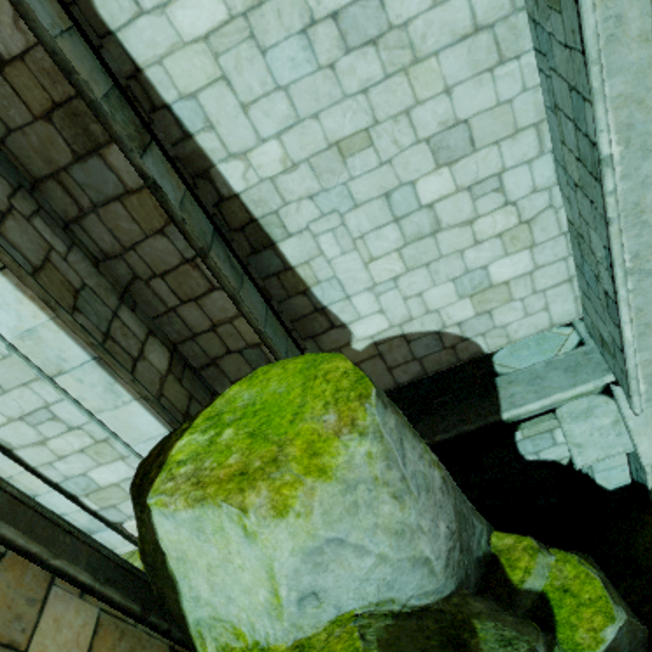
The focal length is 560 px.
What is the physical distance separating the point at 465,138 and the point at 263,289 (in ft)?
9.26

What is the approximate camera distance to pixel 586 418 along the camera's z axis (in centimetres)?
663

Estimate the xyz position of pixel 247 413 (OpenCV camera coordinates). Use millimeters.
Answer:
(-579, 685, 4265)

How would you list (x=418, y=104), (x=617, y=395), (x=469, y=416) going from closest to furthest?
(x=418, y=104), (x=617, y=395), (x=469, y=416)

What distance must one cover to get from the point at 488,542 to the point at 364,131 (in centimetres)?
428

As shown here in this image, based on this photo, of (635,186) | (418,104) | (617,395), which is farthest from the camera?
(617,395)

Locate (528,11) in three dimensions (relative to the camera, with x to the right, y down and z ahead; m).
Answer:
(1.78, -2.66, 5.16)

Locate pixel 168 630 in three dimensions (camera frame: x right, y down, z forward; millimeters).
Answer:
(-1230, 2400, 4217)

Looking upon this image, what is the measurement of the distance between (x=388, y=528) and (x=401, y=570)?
0.35m

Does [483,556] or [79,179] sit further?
[79,179]

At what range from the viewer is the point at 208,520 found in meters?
3.57

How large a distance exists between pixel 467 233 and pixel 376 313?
149cm

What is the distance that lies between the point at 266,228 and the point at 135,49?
1935 mm

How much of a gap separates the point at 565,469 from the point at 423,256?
13.0ft

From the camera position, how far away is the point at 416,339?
7434 mm

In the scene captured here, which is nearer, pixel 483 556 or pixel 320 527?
pixel 320 527

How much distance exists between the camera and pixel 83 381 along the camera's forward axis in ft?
18.2

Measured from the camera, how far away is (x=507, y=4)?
533cm

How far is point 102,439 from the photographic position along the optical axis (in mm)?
6457

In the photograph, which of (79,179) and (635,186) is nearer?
(635,186)

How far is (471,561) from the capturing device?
184 inches

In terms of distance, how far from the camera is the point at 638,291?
5175mm

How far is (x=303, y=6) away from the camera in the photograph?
5.38 metres
